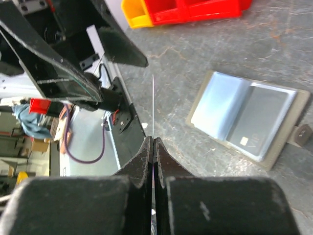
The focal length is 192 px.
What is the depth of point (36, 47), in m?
0.176
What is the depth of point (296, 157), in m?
0.217
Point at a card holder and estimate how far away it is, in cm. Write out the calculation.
Pixel: (215, 105)
Endpoints: (198, 91), (306, 139)
Size in pixels = sqrt((306 - 198)^2 + (139 - 91)^2) = 118 px
Physical size ≈ 17.7 cm
Distance = focal length * physical size / size in pixels = 192 * 17.7 / 118 = 28.8 cm
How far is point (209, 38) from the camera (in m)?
0.357
